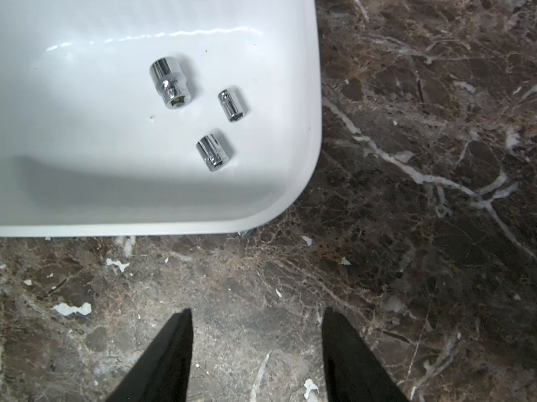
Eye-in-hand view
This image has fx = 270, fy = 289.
<question>Check the distance from my fingertips to the white storage box at (41, 111). Report lengths in cm. Just the number.</question>
<answer>24.0</answer>
